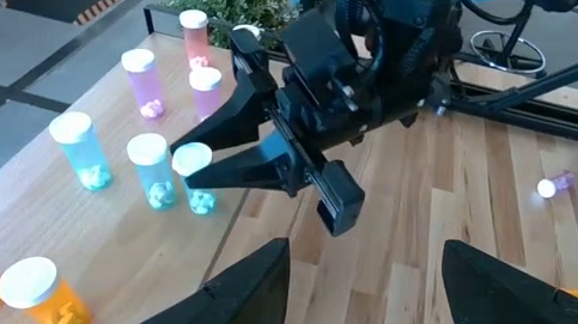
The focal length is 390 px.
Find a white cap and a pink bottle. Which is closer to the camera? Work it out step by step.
White cap: pixel (29, 281), depth ≈ 20.3 cm
Pink bottle: pixel (138, 60), depth ≈ 34.1 cm
Comparison: 20.3 < 34.1
Closer to the camera: white cap
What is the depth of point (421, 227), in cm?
52.9
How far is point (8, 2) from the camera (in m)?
2.185
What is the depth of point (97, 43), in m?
2.063
